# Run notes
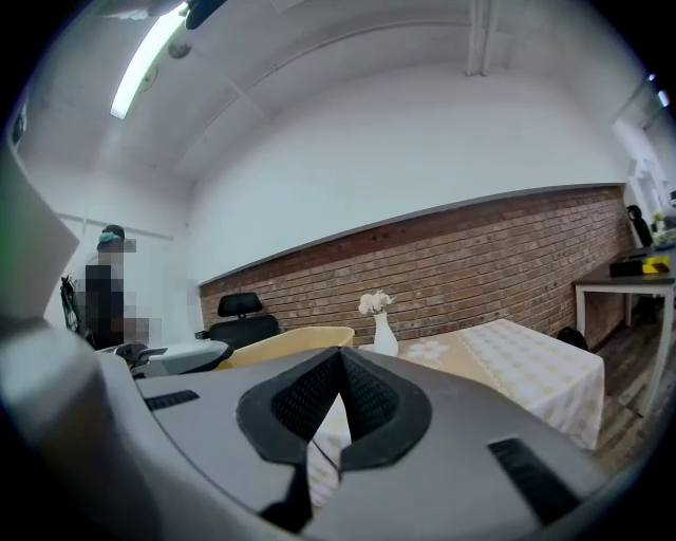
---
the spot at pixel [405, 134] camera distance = 0.864m.
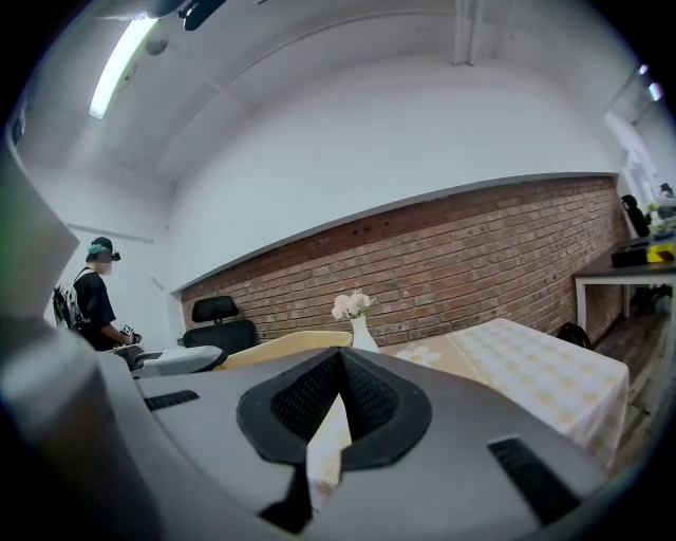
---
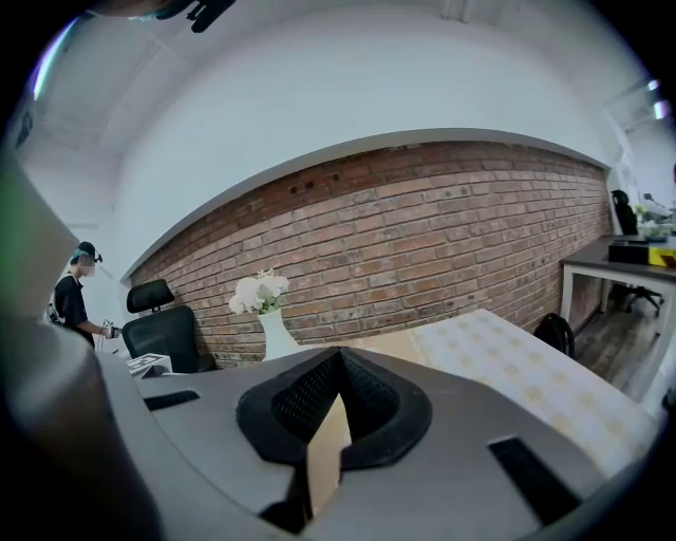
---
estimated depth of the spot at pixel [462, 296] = 0.594m.
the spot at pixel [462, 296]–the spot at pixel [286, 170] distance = 0.916m.
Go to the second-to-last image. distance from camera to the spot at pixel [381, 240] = 0.895m.
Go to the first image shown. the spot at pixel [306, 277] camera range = 1.203m.
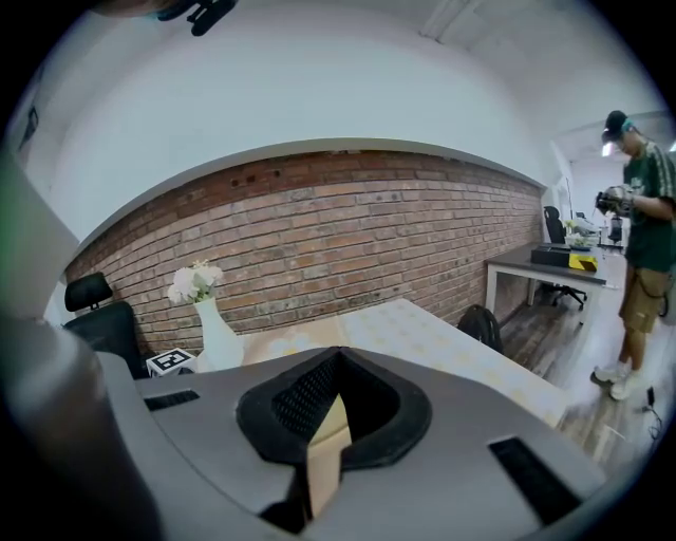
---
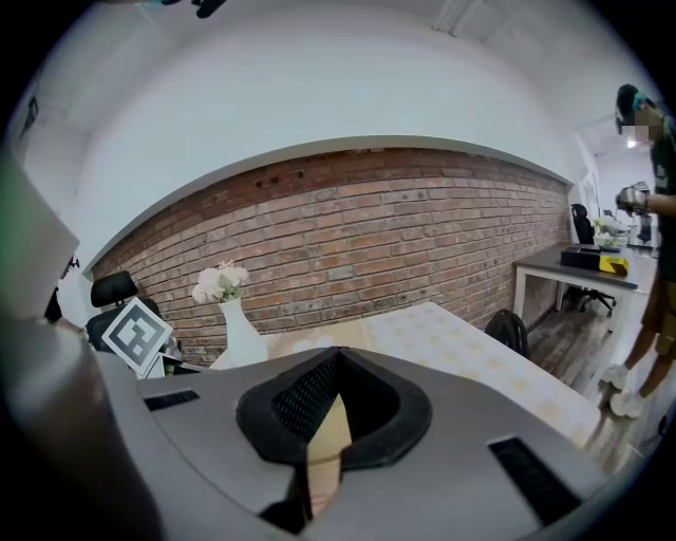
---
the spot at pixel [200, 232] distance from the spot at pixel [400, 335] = 0.980m.
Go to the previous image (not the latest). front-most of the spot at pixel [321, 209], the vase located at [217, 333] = The vase located at [217, 333].
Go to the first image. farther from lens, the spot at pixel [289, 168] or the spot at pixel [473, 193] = The spot at pixel [289, 168].
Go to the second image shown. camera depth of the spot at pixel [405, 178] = 0.737m.
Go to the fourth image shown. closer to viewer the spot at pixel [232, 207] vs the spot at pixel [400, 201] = The spot at pixel [232, 207].
